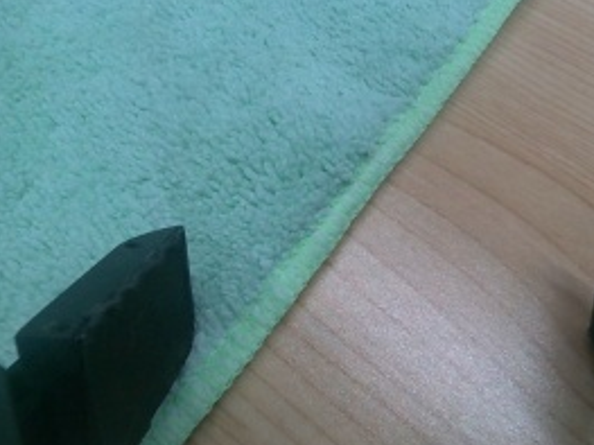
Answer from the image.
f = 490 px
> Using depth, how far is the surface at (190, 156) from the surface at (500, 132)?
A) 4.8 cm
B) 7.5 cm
B
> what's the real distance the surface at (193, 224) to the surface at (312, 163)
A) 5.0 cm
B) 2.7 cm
B
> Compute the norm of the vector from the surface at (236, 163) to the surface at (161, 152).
1.7 cm.
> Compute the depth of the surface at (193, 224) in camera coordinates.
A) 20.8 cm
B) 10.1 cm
B
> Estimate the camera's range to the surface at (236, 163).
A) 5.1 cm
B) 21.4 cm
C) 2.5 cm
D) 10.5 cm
D
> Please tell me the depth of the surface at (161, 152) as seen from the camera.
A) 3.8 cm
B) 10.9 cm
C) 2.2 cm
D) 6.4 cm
B
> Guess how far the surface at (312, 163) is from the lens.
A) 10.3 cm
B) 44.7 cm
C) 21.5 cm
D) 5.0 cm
A
